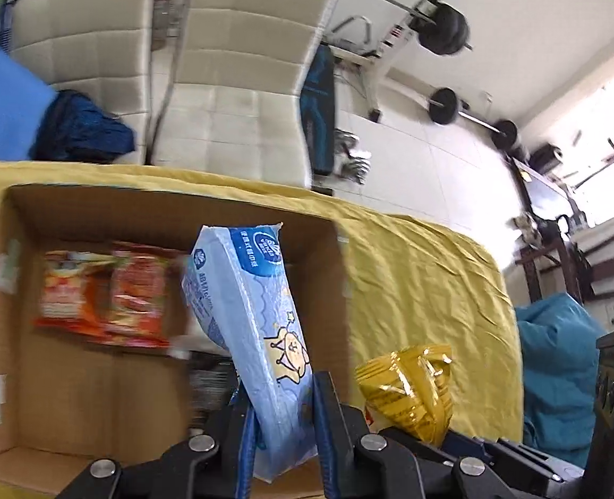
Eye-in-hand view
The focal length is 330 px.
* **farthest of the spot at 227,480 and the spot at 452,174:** the spot at 452,174
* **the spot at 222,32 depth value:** 0.7 meters
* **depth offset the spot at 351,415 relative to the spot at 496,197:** -2.0 meters
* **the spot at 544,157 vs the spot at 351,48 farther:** the spot at 544,157
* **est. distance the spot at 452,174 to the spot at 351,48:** 1.0 meters
